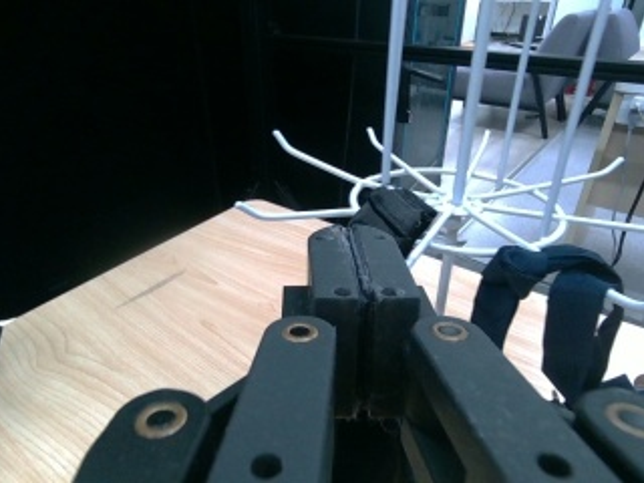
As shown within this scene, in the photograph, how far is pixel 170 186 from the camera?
1.27 meters

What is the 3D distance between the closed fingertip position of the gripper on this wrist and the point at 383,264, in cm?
2.2

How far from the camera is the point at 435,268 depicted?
51.8cm

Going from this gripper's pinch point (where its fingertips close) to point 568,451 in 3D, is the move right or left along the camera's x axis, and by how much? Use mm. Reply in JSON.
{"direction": "right", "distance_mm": 21}

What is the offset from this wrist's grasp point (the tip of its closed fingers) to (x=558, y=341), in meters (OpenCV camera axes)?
(0.081, 0.030, 0.050)

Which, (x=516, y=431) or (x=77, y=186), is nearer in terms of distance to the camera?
(x=516, y=431)

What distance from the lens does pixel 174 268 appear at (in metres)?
0.52

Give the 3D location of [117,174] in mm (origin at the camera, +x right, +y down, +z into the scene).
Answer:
(-524, -173, 1109)

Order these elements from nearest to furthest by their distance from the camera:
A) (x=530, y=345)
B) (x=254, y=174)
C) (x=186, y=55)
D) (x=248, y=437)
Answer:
(x=248, y=437) → (x=530, y=345) → (x=186, y=55) → (x=254, y=174)

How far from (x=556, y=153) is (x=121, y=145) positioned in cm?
251.0

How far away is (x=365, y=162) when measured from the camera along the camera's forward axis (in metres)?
1.50

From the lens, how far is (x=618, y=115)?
3.993ft

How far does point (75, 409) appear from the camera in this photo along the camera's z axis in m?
0.35

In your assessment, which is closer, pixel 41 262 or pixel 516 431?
pixel 516 431

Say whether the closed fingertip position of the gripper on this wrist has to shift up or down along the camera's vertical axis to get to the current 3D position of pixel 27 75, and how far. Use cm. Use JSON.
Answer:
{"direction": "up", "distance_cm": 34.1}

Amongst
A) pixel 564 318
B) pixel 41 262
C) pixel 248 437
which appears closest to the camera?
pixel 248 437

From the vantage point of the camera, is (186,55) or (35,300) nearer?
(35,300)

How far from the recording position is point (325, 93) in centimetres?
135.9

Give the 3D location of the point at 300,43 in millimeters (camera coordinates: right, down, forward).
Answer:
(-61, -575, 1263)

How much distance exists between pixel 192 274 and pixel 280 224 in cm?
15.4

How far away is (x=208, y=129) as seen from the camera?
1324mm

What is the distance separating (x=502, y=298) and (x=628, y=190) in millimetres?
1403

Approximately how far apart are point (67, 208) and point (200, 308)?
2.446ft

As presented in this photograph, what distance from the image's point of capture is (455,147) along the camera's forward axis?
2796 mm

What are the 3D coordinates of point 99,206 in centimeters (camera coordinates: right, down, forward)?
(-56.3, -8.9, 109.3)

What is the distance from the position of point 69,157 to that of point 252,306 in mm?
774

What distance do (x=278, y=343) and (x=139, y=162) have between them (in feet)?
3.96
